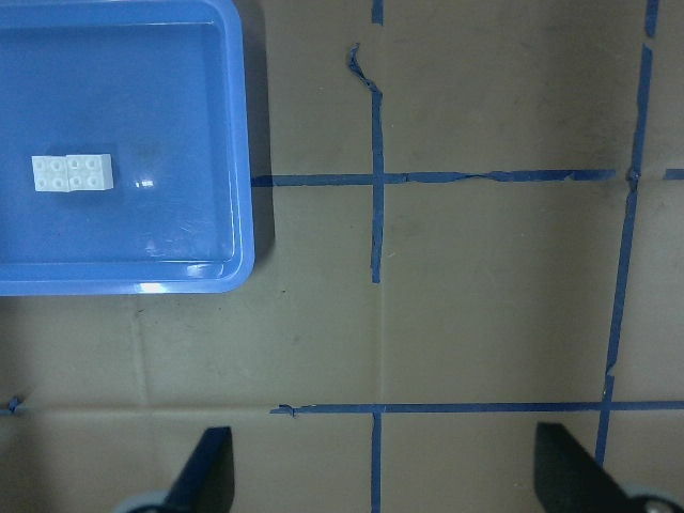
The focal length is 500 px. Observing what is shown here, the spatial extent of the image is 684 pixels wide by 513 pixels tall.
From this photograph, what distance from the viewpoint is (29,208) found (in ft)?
1.57

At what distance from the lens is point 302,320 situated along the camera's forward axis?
499mm

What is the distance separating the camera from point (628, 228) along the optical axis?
470mm

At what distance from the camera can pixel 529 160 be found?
45.7 centimetres

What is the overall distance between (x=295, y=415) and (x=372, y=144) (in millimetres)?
289

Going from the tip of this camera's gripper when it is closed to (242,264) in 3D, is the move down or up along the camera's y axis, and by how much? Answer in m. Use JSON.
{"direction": "up", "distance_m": 0.050}

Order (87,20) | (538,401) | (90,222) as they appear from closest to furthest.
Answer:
(87,20), (90,222), (538,401)

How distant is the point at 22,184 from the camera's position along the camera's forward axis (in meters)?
0.47

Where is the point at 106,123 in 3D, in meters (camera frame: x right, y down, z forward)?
(-0.220, -0.123, 0.458)

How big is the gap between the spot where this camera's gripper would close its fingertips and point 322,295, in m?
0.33

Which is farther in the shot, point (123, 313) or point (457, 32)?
point (123, 313)

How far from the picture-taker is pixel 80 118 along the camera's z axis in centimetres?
45.8

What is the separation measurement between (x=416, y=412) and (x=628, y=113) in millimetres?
351

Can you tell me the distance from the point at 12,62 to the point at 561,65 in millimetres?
493

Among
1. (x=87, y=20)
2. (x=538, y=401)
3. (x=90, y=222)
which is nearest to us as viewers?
(x=87, y=20)

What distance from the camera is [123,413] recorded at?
53.0 centimetres

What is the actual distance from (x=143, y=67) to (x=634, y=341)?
537 mm

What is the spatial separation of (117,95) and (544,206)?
16.05 inches

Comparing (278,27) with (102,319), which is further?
(102,319)

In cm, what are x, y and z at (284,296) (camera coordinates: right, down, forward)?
(-5.9, 4.0, 49.4)

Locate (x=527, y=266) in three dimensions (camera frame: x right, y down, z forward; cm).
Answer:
(17.7, 1.0, 48.1)

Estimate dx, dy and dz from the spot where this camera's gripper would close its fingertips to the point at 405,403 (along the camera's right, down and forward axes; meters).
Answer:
(0.052, 0.096, 0.358)

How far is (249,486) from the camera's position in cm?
54.8

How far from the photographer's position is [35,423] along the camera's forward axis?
53.6cm

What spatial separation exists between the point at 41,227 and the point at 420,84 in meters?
0.39

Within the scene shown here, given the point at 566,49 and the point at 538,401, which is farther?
the point at 538,401

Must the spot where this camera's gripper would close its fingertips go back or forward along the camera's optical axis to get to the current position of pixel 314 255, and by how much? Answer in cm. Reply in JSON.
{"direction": "forward", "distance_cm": 32.3}
